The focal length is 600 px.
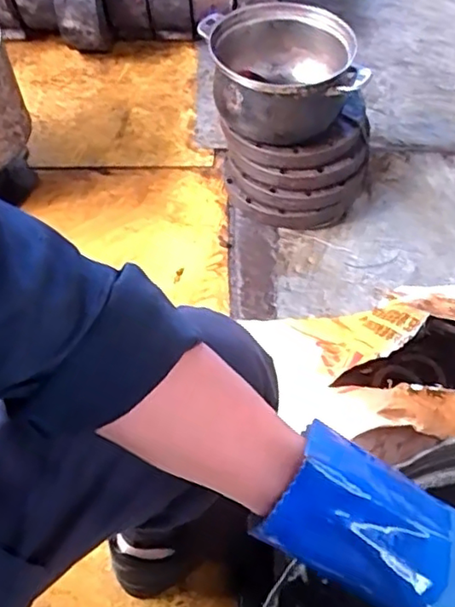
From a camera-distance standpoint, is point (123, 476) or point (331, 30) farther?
point (331, 30)

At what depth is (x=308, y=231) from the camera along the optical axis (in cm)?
99.4

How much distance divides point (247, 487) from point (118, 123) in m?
0.988

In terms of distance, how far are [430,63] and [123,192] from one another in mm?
717

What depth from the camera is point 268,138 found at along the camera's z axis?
0.895 m

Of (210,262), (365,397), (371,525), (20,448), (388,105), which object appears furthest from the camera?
(388,105)

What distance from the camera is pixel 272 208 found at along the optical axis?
0.978m

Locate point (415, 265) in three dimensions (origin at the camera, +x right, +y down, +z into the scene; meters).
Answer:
(0.309, -0.062, 0.972)

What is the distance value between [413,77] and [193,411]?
1119mm

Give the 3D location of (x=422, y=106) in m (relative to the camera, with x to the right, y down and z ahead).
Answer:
(0.387, -0.390, 1.187)

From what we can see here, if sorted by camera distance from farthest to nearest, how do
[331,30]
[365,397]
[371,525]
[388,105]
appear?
1. [388,105]
2. [331,30]
3. [365,397]
4. [371,525]

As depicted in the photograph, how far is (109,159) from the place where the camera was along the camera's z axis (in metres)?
1.156

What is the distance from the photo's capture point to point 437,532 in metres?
0.349

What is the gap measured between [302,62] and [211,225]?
0.302m

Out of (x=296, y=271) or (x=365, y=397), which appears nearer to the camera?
(x=365, y=397)

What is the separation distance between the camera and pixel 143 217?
1.068 meters

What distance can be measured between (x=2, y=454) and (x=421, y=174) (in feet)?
2.887

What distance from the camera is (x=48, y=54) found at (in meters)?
1.346

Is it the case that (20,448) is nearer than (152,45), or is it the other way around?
(20,448)

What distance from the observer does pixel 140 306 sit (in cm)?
35.7

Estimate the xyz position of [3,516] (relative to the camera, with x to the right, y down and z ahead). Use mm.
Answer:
(-151, 144, 407)

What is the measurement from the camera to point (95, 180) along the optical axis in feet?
3.665

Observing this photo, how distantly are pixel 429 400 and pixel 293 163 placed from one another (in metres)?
0.457
